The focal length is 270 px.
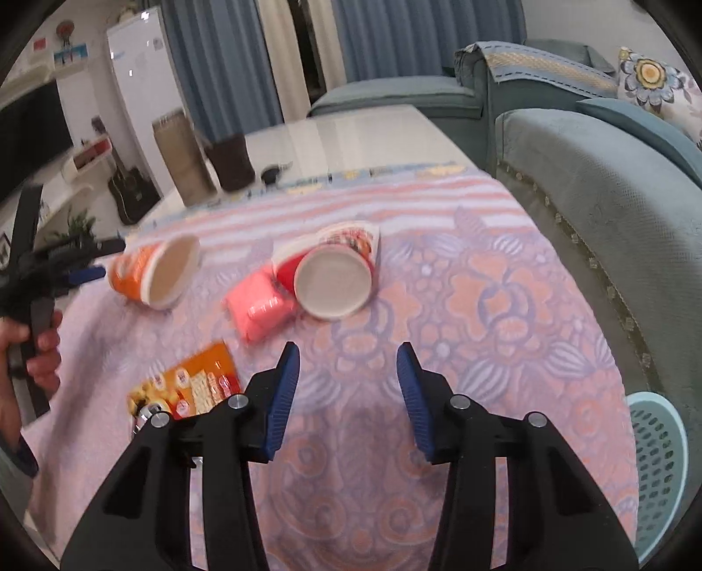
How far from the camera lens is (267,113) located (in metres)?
1.79

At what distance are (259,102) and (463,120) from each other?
1.65m

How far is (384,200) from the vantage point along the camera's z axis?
28.1 centimetres

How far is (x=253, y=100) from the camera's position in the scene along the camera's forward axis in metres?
1.70

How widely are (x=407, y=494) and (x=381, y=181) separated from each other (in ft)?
1.06

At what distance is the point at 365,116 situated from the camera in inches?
28.08

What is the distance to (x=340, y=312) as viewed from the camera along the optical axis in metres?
0.18

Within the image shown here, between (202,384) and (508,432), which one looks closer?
(508,432)

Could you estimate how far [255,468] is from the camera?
0.12 meters

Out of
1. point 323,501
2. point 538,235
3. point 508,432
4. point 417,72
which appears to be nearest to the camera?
point 508,432

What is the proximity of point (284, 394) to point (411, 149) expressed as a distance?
443 mm

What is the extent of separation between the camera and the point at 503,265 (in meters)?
0.18

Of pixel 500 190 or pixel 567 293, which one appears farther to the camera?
pixel 500 190

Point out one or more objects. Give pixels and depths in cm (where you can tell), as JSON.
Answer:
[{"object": "flat orange wrapper", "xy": [193, 382], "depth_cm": 16.0}, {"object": "pale blue basket", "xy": [658, 457]}]

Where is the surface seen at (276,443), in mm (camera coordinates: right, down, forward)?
(-22, 47, 69)

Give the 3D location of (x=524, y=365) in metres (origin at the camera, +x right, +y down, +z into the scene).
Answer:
(0.101, 0.046, 0.129)

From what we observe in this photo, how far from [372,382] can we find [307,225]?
18.4 cm

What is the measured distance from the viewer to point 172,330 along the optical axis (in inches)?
8.11
